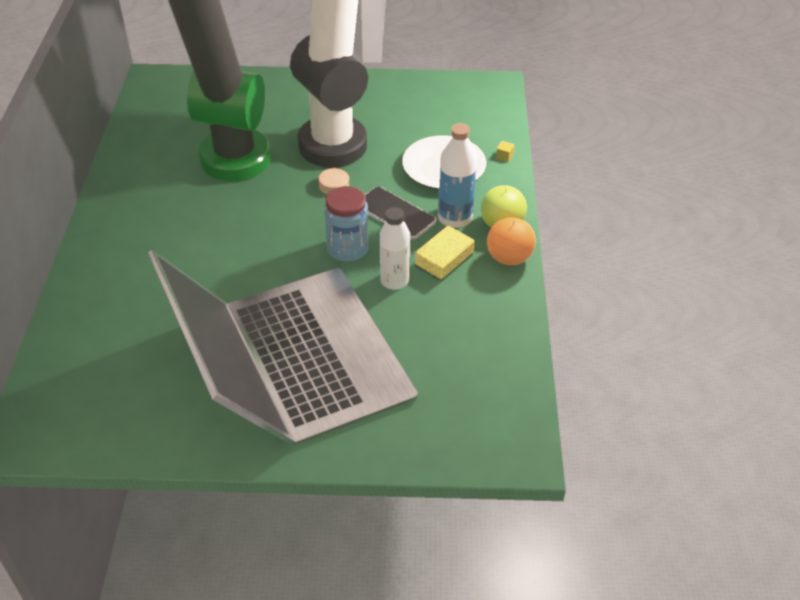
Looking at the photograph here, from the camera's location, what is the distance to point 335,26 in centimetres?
170.8

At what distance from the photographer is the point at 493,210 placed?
67.68 inches

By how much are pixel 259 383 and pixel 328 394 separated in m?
0.106

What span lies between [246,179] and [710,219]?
5.032ft

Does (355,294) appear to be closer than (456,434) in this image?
No

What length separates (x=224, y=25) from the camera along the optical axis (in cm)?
162.4

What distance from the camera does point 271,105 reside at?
6.663 feet

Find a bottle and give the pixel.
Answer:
(394, 250)

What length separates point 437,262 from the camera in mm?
1660

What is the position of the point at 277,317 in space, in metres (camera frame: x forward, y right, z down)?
(1.601, -0.200, 0.029)

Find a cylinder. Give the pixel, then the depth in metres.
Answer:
[332, 180], 1.832 metres

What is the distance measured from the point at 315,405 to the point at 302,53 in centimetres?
68.5

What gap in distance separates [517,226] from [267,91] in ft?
2.299

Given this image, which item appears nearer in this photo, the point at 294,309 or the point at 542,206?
the point at 294,309

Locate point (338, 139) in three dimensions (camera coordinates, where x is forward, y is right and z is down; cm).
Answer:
(187.5, -11.8, -30.7)

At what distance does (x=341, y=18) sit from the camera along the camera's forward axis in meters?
1.701

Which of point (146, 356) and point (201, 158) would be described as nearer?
point (146, 356)

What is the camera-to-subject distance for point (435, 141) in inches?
75.67

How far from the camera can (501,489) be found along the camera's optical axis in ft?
4.568
